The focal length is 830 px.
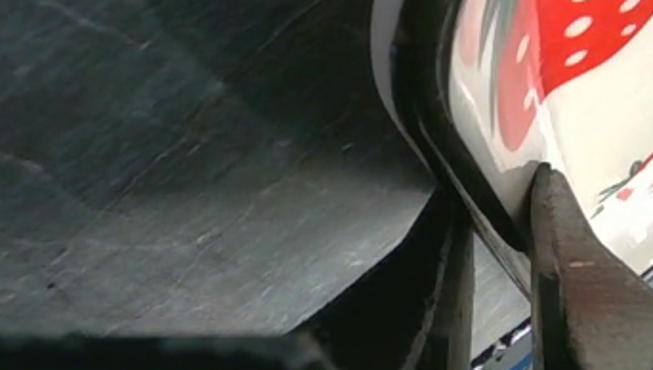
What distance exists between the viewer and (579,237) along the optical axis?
0.349 feet

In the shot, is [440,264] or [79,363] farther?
[440,264]

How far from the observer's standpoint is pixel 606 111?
15.6cm

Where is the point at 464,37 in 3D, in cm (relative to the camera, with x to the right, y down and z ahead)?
(1.5, -1.6, 8.6)

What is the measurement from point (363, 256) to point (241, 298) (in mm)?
25

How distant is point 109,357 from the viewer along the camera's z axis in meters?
0.04

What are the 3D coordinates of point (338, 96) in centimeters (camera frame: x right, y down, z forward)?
(0.2, -1.1, 10.2)

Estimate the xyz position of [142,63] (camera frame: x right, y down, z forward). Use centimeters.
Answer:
(-1.6, -1.1, 7.8)

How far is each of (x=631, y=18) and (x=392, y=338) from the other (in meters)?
0.07

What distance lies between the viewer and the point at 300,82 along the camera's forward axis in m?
0.10

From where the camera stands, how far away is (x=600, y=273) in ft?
0.31

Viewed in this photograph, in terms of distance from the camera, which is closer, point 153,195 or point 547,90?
point 153,195

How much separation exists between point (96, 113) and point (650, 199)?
21.3 cm

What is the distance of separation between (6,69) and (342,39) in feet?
0.11

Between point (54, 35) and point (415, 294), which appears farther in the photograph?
point (415, 294)

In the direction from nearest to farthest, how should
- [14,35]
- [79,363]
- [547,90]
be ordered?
[79,363], [14,35], [547,90]

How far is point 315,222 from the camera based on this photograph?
0.424 ft

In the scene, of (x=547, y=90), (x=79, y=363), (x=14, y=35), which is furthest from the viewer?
(x=547, y=90)

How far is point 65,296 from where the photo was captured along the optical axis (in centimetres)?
10.6

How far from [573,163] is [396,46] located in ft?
0.34

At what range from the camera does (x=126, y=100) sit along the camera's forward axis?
0.269 feet

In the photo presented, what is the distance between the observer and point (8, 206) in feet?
0.28

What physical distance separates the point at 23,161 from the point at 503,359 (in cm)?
28.9
